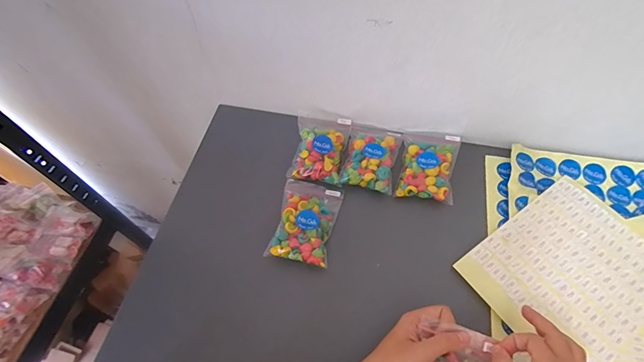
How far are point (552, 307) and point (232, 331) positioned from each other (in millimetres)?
365

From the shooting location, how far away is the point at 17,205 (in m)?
0.693

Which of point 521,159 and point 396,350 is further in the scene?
point 521,159

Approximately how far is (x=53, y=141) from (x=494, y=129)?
0.950 meters

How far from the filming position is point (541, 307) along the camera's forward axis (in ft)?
1.247

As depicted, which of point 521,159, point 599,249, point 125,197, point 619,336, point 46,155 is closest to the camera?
point 619,336

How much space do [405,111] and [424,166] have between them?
0.268 feet

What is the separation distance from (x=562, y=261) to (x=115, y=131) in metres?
0.957

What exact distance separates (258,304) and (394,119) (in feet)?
1.009

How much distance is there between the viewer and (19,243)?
25.92 inches

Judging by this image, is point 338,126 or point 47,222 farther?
point 47,222

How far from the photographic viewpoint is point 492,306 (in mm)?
387

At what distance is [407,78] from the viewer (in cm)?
43.3

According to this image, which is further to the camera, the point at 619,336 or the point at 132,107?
the point at 132,107

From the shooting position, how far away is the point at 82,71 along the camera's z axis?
0.654 metres

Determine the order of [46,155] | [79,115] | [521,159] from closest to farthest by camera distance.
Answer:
[521,159] → [46,155] → [79,115]

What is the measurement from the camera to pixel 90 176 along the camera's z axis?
0.978 metres

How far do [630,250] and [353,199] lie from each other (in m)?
0.330

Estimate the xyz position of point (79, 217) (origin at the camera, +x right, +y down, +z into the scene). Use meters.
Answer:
(-0.470, 0.071, 0.673)

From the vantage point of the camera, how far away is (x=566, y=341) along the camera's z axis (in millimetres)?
305

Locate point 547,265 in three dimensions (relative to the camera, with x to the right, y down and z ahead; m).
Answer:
(0.261, 0.098, 0.403)

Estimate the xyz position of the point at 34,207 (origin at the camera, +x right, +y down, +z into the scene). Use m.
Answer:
(-0.572, 0.052, 0.690)

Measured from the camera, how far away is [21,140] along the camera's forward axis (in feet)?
1.652
